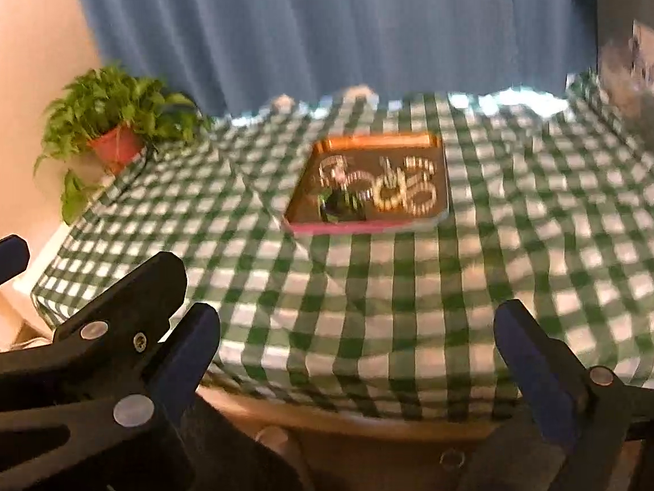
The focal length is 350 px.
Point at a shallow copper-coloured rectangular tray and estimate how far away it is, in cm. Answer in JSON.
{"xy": [363, 153], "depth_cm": 66.7}
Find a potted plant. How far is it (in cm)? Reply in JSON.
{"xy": [107, 114], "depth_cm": 68.9}
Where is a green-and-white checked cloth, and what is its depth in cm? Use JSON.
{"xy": [565, 219], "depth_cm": 42.4}
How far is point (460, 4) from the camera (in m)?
0.60
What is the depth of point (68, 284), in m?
0.51
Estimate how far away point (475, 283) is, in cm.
39.6
